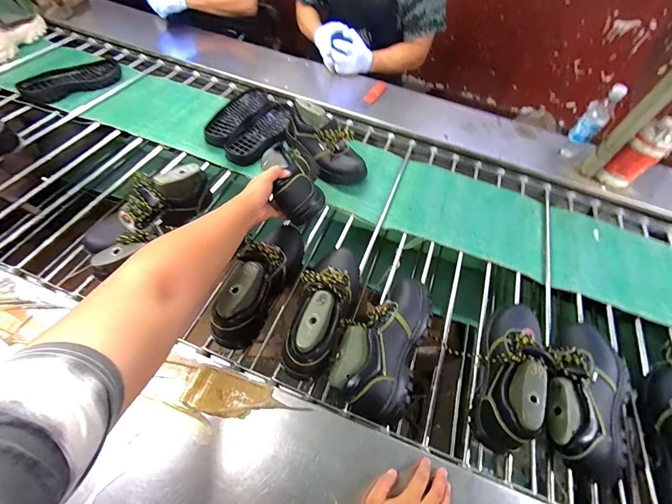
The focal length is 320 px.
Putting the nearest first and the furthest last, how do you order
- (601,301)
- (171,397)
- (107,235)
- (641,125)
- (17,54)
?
(171,397) < (107,235) < (601,301) < (641,125) < (17,54)

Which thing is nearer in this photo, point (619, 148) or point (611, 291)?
point (611, 291)

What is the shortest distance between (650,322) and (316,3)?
1574 mm

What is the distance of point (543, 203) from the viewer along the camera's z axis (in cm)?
95.3

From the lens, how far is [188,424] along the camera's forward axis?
493mm

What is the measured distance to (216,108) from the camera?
1.030 m

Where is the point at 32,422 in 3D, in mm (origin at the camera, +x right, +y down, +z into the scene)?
(-186, 104, 195)

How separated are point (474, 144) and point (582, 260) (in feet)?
1.577

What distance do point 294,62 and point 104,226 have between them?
93.4cm

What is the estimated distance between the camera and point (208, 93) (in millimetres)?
1103

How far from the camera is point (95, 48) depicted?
1218 millimetres

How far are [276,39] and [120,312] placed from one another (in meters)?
2.547

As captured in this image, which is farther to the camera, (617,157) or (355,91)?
(355,91)

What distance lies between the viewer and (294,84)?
1.234m

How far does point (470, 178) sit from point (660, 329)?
591 millimetres

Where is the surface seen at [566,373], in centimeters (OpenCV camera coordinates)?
(40.8, 21.4, 56.3)

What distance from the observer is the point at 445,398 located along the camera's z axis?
1181mm

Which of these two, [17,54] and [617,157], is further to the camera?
[17,54]

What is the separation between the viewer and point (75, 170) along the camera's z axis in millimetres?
871

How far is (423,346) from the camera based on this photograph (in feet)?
3.723

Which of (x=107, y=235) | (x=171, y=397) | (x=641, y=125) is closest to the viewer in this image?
(x=171, y=397)

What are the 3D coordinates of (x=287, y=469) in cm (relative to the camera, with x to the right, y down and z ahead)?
(-7.1, 32.1, 47.0)

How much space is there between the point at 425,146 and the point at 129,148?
888 mm
